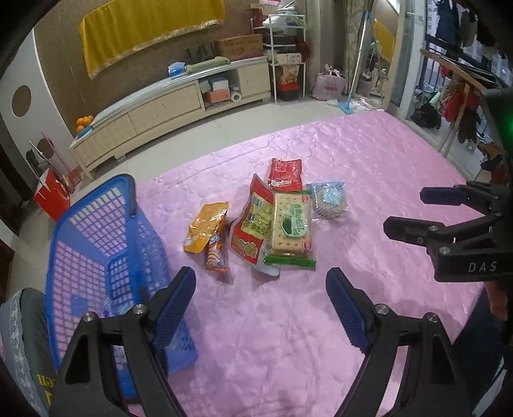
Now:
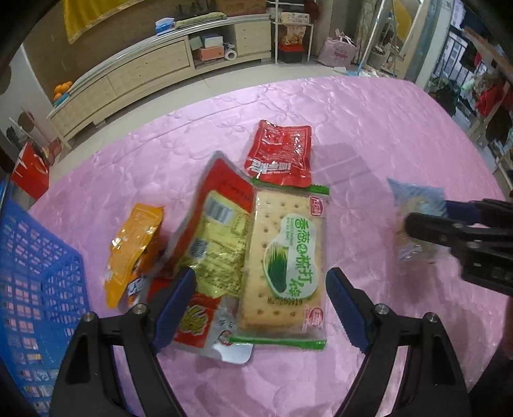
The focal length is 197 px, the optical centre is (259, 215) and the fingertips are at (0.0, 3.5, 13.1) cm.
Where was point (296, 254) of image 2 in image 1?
[295, 218]
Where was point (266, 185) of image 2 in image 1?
[279, 191]
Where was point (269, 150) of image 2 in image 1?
[279, 175]
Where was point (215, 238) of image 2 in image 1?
[258, 213]
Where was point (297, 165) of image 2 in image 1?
[294, 181]
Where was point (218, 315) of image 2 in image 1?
[262, 248]
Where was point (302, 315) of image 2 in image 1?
[300, 244]
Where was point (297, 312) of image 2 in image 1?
[298, 243]
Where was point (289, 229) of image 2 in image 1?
[291, 208]
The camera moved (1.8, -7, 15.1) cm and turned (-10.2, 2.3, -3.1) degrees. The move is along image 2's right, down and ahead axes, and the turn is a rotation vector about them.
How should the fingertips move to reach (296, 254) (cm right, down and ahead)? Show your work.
Same point in image 1: (295, 218)
Lens distortion: small
Without the rotation = (295, 218) rotated by (10.2, -2.3, 3.1) degrees = (288, 185)
Disparity in y = 185 - 254 = -69 px
Pixels from centre = 185 - 215 = -30 px
Depth = (focal length × move down - pixels from centre × move ahead) / disparity = (197 × (-7) - (-30) × 15.1) / (-69) = (-1379 - (-453)) / (-69) = -926 / (-69) = 13.4 cm
Right of the camera = (x - centre x) × depth / focal length = (296 - 259) × 13.4 / 197 = 2.5 cm
Down from the camera = (y - centre y) × depth / focal length = (254 - 215) × 13.4 / 197 = 2.7 cm
Offset = (right, down, depth) - fingertips = (2.5, 2.7, 13.4) - (0.0, 3.5, 13.1) = (2.5, -0.8, 0.3) cm
Between the fingers? maybe
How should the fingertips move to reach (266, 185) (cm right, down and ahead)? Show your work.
Same point in image 1: (279, 191)
Lens distortion: small
Without the rotation = (279, 191) rotated by (10.2, -2.3, 3.1) degrees = (274, 155)
Disparity in y = 155 - 185 = -30 px
Pixels from centre = 155 - 215 = -60 px
Depth = (focal length × move down - pixels from centre × move ahead) / disparity = (197 × (-7) - (-60) × 15.1) / (-30) = (-1379 - (-906)) / (-30) = -473 / (-30) = 15.8 cm
Right of the camera = (x - centre x) × depth / focal length = (266 - 259) × 15.8 / 197 = 0.6 cm
Down from the camera = (y - centre y) × depth / focal length = (185 - 215) × 15.8 / 197 = -2.4 cm
Offset = (right, down, depth) - fingertips = (0.6, -2.4, 15.8) - (0.0, 3.5, 13.1) = (0.6, -5.9, 2.7) cm
Between the fingers? no
